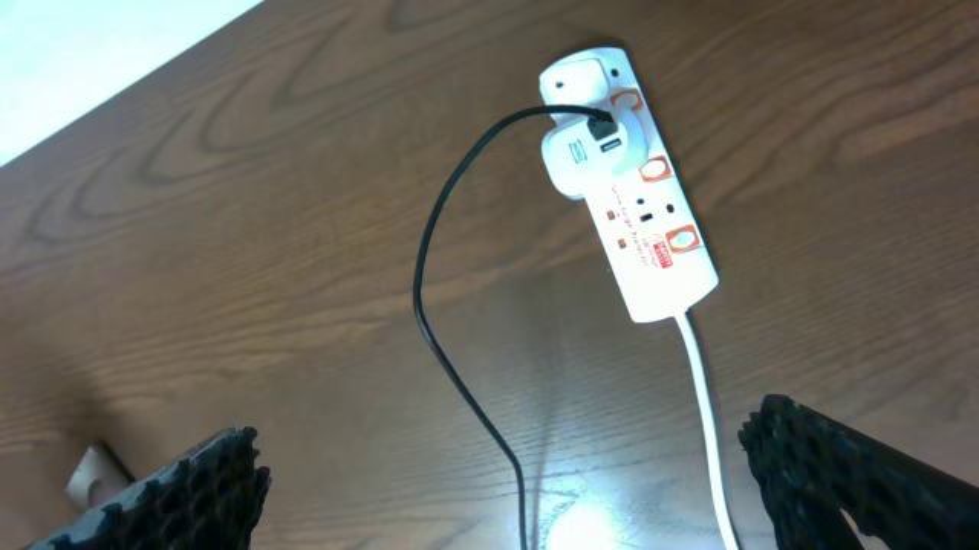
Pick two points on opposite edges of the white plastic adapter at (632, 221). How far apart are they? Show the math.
Real size ≈ 20.5 cm
Endpoints: (565, 59), (672, 315)
Size in the image = √((672 - 565)² + (315 - 59)²) = 277 px
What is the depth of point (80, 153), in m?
0.58
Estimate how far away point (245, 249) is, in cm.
49.8
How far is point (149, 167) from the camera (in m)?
0.54
